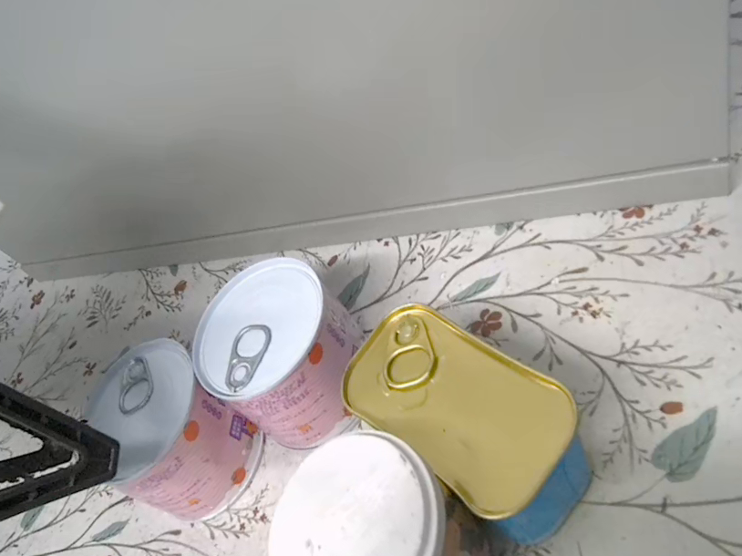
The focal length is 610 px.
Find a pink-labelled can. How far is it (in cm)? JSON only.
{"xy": [273, 346], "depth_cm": 28.9}
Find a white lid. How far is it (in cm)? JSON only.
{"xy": [358, 518], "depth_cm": 20.9}
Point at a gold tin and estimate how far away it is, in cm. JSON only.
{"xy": [486, 415], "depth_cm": 23.6}
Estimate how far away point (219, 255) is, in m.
0.440
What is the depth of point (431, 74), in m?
0.268
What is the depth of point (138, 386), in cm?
32.1
